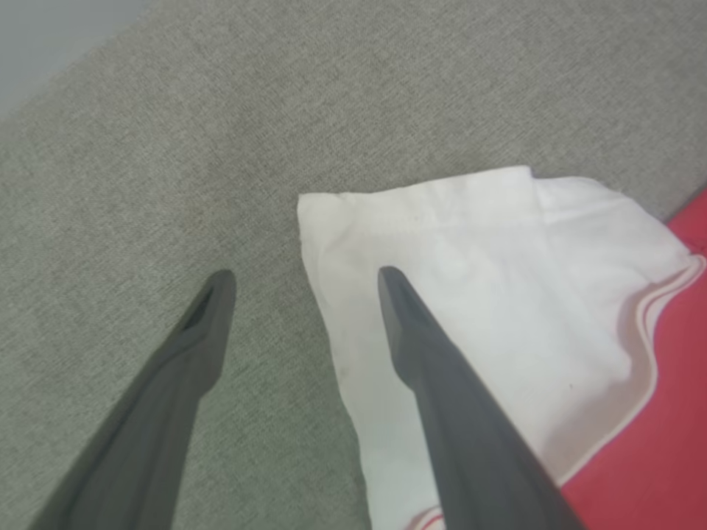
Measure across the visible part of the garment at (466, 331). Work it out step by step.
Physical size ≈ 15.0 cm
Edge pixels: (334, 366), (698, 271)
Apparent size = √((698 − 334)² + (366 − 271)²) = 376 px
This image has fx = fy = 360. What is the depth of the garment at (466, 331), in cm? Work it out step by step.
Depth = focal length × physical size ÷ apparent size = 360 × 15.0 ÷ 376 = 14.4 cm
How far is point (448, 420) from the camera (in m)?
0.065
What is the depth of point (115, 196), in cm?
15.1
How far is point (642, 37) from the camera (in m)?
0.156
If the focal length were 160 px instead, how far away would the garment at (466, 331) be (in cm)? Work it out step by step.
Depth = focal length × physical size ÷ apparent size = 160 × 15.0 ÷ 376 = 6.4 cm
